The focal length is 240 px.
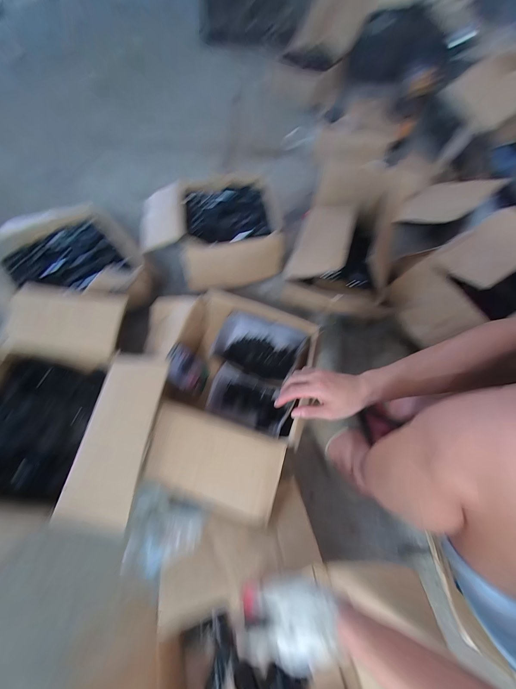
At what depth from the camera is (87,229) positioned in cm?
78.0

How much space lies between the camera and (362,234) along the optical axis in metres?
0.839

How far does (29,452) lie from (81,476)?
18.0 cm

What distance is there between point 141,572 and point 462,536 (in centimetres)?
46.7

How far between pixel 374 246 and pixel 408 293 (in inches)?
12.10

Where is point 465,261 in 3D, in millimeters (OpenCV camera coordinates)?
(498, -199, 586)

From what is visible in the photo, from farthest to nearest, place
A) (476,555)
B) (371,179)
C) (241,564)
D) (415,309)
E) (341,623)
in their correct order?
1. (371,179)
2. (415,309)
3. (241,564)
4. (341,623)
5. (476,555)

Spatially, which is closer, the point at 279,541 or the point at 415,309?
the point at 279,541

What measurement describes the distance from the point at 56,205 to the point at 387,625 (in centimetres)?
246.5

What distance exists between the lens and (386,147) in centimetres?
116.3

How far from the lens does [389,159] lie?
1099mm

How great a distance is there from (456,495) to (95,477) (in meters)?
0.515

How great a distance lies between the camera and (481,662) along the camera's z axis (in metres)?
0.439

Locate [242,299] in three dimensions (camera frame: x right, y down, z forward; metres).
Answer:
(-0.041, -0.119, 0.648)

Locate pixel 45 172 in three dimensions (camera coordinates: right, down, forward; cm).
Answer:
(-133.7, -108.0, 153.0)

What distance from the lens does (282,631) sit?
1.018ft

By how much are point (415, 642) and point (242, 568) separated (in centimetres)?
24.2

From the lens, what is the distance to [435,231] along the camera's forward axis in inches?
35.74

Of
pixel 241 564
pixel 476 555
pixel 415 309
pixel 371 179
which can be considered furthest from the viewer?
pixel 371 179

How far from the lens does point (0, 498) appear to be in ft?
1.460

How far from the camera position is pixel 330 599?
31.4 centimetres

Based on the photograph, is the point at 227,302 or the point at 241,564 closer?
the point at 241,564

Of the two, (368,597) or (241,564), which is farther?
(241,564)
